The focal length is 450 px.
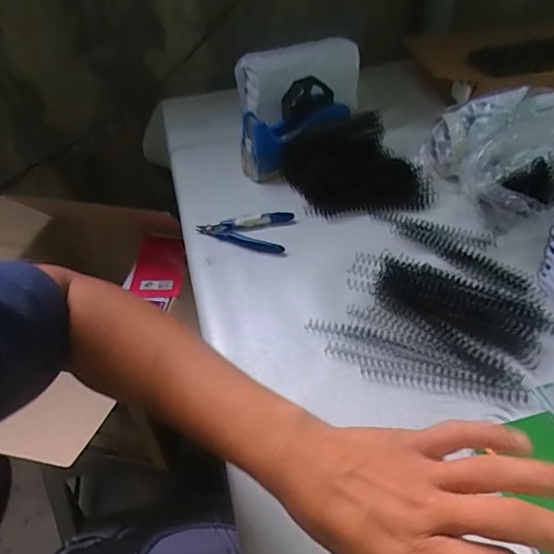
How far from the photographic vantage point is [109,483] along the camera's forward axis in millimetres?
1042

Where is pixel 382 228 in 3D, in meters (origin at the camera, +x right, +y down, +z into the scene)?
(0.130, -0.060, 0.570)

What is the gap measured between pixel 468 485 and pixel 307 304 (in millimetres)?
284

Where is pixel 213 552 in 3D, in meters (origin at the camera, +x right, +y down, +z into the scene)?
(-0.066, 0.285, 0.460)

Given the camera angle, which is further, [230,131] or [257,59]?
[230,131]

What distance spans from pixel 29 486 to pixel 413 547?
4.069 ft

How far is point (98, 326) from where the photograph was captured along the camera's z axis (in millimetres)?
292

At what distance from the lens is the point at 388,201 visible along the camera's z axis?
602mm

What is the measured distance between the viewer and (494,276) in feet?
1.67

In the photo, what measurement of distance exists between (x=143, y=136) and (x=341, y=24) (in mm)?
499

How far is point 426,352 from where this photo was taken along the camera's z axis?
1.457 ft

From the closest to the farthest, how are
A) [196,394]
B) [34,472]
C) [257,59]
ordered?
[196,394] → [257,59] → [34,472]

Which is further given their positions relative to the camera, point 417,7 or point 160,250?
point 417,7

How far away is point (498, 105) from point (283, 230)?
1.022 ft

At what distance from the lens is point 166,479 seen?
43.19 inches

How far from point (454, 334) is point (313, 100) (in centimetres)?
39.0

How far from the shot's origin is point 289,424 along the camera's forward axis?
26.4 cm

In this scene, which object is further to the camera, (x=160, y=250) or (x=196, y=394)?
(x=160, y=250)

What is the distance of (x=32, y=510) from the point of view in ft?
3.70

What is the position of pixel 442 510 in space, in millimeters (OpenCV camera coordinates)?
(79, 112, 221)

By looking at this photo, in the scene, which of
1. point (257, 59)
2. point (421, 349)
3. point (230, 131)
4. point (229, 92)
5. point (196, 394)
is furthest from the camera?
point (229, 92)

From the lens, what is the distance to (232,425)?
0.26 m

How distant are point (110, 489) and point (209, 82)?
3.054ft
